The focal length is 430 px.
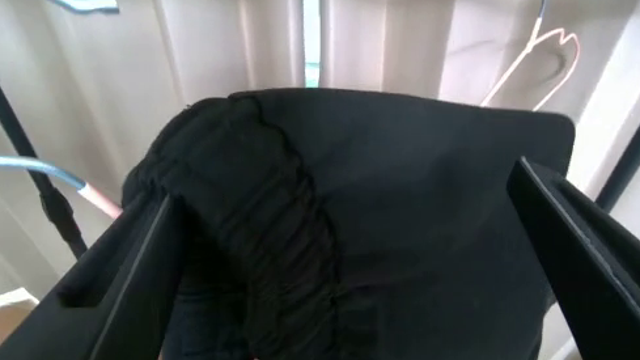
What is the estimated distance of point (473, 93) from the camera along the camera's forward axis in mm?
607

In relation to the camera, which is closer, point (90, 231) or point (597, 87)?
point (597, 87)

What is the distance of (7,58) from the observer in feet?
2.049

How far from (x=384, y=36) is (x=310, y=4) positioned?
0.105m

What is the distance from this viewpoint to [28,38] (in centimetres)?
59.6

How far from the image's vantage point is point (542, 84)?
575mm

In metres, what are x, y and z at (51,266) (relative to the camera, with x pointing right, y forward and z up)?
(-0.707, 1.101, -0.228)

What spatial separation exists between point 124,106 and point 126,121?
31 millimetres

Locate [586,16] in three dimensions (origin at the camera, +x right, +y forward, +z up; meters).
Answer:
(0.323, 0.503, 0.197)

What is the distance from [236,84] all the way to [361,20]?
0.206m

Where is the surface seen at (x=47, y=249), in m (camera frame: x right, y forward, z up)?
(-0.685, 1.054, -0.175)

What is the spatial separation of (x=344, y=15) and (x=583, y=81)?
0.330 meters

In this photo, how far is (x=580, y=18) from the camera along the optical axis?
19.97 inches

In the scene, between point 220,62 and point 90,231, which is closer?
point 220,62

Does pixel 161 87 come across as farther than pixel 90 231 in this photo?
No

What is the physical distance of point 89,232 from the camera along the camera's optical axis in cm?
90.2

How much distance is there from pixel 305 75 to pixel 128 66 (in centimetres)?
25.7

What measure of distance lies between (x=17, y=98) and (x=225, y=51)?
1.171 feet

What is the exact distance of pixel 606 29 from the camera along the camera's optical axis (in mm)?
510

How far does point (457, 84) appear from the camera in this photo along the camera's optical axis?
60.2cm

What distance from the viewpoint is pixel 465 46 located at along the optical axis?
561 millimetres
